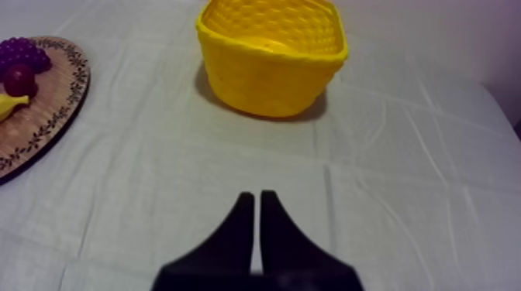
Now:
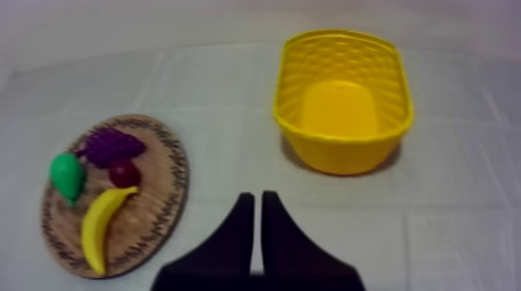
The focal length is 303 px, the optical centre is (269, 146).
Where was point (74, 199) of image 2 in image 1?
out of view
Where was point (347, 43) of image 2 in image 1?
[284, 0]
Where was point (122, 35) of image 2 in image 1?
out of view
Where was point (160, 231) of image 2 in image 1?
[39, 142]
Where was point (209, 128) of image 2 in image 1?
[122, 57]
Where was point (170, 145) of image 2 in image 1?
[78, 64]
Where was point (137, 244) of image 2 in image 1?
[9, 156]
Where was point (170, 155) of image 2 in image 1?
[74, 72]
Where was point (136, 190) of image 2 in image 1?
[27, 100]
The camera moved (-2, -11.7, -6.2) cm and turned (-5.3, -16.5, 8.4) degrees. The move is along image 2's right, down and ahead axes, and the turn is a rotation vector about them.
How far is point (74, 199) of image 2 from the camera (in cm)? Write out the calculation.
Same point in image 1: out of view, so can't triangulate
Depth ≈ 43.5 cm
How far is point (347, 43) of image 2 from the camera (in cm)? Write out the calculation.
Same point in image 1: (284, 0)
Lens distortion: too large to triangulate
Depth ≈ 46.7 cm
